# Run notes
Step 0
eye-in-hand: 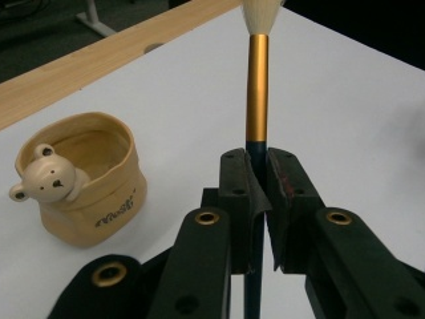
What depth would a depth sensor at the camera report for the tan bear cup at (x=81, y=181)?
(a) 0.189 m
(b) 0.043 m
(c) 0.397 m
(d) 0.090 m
(a) 0.189 m
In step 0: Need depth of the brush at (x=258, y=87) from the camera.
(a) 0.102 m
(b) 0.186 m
(a) 0.102 m
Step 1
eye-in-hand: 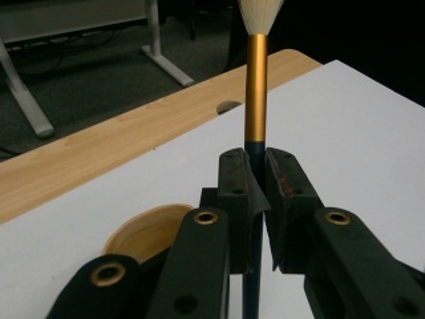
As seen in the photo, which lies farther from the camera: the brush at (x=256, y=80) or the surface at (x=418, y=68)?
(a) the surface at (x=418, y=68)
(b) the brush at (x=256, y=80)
(a) the surface at (x=418, y=68)
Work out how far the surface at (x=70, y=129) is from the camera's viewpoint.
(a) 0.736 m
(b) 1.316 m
(b) 1.316 m
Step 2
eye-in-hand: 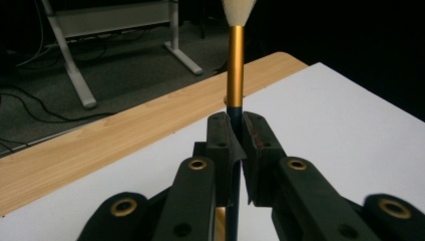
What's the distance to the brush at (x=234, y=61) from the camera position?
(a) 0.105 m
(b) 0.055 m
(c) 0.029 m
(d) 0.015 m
(a) 0.105 m
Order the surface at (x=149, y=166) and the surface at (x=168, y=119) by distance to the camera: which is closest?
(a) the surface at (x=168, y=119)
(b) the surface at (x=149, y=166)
(b) the surface at (x=149, y=166)
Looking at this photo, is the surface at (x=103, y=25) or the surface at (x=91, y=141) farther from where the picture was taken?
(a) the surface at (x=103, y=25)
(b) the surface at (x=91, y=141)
(a) the surface at (x=103, y=25)
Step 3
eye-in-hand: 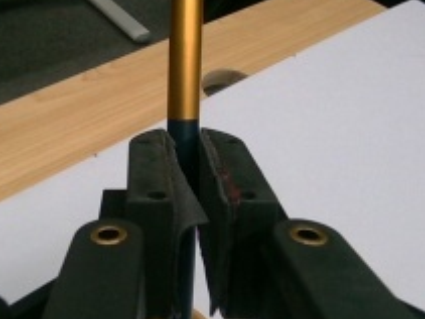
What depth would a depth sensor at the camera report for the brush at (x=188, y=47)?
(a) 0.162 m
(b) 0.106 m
(b) 0.106 m
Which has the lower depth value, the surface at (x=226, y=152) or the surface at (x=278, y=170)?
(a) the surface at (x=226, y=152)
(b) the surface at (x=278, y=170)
(a) the surface at (x=226, y=152)
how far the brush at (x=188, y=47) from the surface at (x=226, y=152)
0.028 m.
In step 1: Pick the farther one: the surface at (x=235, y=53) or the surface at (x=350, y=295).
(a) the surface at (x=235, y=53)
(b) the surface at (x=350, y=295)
(a) the surface at (x=235, y=53)
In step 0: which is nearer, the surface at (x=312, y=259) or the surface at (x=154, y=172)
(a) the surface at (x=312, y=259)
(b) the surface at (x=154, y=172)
(a) the surface at (x=312, y=259)
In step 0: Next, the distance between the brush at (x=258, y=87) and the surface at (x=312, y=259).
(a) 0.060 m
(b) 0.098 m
(a) 0.060 m
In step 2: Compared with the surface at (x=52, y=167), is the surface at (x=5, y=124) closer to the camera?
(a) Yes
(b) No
(b) No
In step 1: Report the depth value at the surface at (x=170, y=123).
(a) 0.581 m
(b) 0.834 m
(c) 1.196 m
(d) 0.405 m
(d) 0.405 m
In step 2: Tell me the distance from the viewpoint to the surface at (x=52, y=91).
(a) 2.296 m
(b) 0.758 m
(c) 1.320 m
(c) 1.320 m
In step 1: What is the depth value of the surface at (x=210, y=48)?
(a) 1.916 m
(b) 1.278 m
(a) 1.916 m
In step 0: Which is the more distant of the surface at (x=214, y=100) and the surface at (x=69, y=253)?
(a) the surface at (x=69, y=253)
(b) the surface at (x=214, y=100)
(b) the surface at (x=214, y=100)
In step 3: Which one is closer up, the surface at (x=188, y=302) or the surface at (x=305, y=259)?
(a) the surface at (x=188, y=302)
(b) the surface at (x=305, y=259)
(b) the surface at (x=305, y=259)
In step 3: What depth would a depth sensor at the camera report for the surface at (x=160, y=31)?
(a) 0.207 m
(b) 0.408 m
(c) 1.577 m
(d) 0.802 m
(c) 1.577 m
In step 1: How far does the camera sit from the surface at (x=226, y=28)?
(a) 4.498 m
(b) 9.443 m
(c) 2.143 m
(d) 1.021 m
(c) 2.143 m
